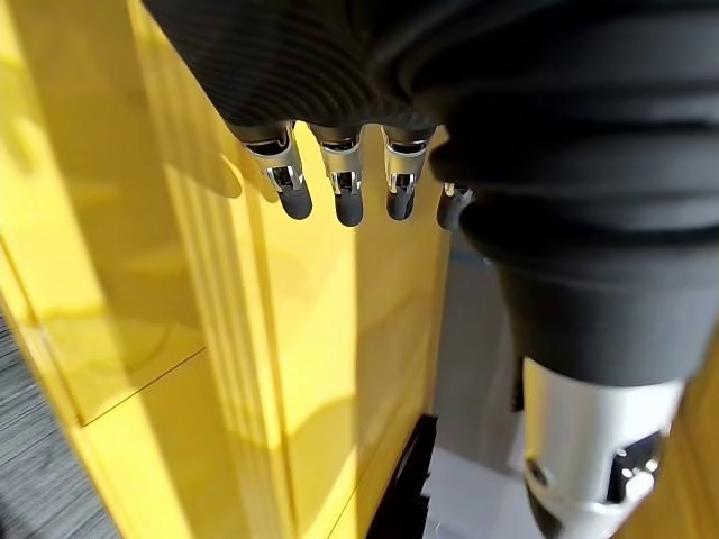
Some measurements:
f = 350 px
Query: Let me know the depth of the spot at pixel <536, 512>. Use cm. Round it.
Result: 10
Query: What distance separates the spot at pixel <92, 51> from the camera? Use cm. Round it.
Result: 13
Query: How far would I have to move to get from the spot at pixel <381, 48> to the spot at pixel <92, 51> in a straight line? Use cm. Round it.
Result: 13
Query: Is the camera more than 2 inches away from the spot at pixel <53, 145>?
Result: yes
